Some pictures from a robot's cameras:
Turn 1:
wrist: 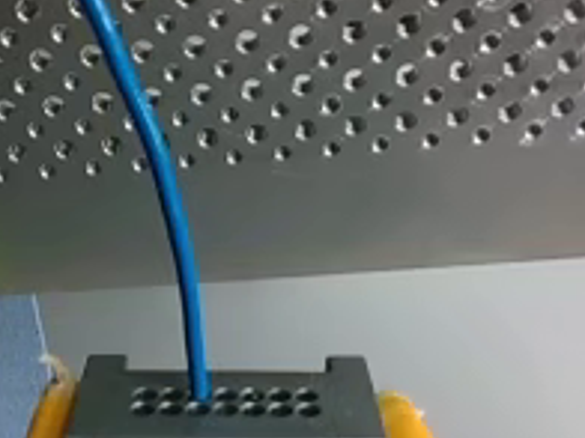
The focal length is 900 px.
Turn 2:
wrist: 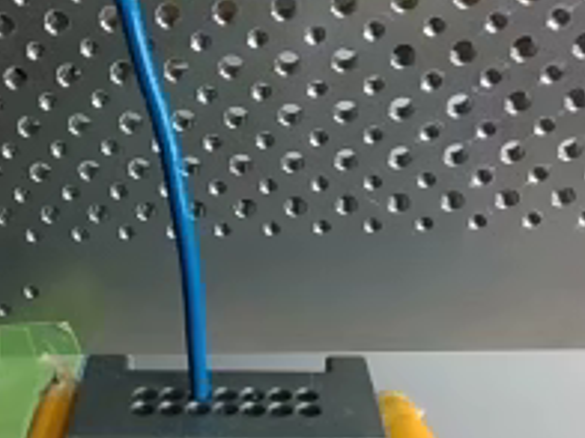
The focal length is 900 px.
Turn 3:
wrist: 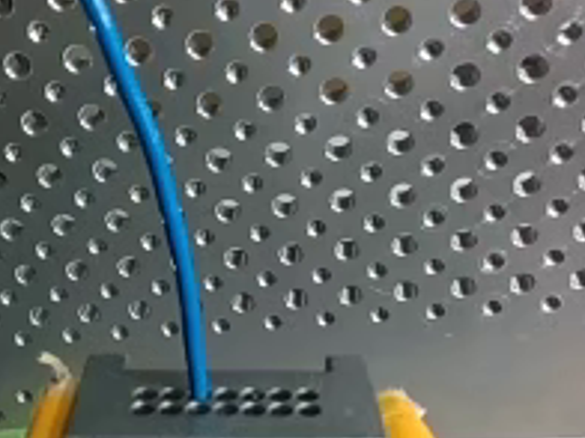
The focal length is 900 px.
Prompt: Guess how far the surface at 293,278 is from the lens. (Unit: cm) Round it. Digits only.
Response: 33

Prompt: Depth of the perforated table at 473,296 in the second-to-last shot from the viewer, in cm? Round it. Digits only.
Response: 38

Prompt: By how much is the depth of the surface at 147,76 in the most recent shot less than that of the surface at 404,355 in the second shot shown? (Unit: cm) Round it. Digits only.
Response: 12

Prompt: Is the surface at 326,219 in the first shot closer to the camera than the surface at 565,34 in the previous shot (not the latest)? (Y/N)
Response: N

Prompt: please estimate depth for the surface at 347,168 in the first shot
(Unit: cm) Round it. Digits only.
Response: 38

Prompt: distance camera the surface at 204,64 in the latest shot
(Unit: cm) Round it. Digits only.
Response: 29

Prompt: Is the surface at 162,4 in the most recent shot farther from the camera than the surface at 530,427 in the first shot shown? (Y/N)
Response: N

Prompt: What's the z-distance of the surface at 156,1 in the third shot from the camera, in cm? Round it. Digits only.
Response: 28

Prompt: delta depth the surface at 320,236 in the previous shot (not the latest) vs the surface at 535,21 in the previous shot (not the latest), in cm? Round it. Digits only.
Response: 5

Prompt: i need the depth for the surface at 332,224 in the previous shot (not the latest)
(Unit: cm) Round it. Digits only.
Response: 36

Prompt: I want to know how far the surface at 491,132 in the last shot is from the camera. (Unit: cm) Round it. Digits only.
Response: 30

